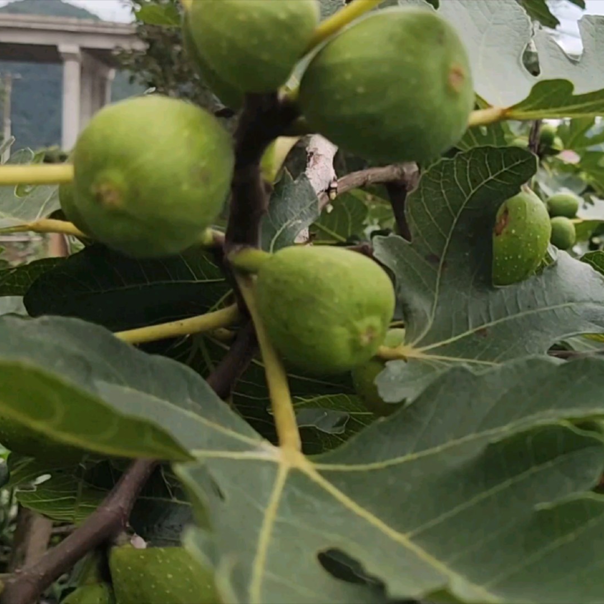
lens-to-green fig seen at (391, 86) distance (centimeters): 33
sensor-to-yellow-green stem seen at (273, 374) distance (centimeters): 37
the large green leaf seen at (465, 278) distance to camera (centimeters): 43
the yellow-green stem seen at (273, 374) distance from the green fig seen at (391, 86) (centimeters): 9
estimated depth of the spot at (374, 444) (centimeters): 35
real distance the spot at (338, 496) to the large green leaf seen at (465, 278) (centimeters): 11
range the spot at (160, 124) to the spot at (374, 444) (centimeters): 11
